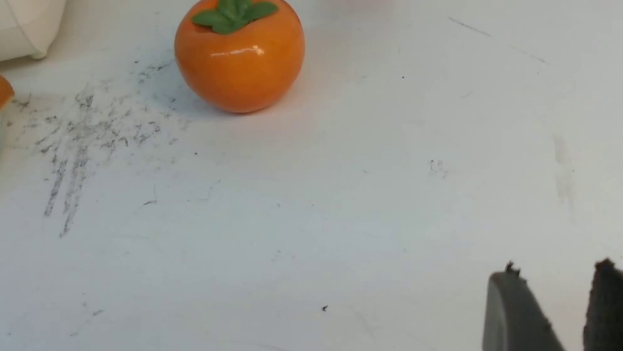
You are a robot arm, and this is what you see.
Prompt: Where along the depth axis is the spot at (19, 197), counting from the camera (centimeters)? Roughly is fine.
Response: 35 cm.

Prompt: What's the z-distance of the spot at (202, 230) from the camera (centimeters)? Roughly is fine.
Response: 31 cm.

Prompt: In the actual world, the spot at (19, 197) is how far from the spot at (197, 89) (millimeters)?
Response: 124 mm.

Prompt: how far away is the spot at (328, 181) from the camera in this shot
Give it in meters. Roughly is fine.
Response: 0.33 m.

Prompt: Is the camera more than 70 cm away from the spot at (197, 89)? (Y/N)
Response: N.

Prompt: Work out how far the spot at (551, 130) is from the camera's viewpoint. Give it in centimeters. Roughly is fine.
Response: 34 cm.

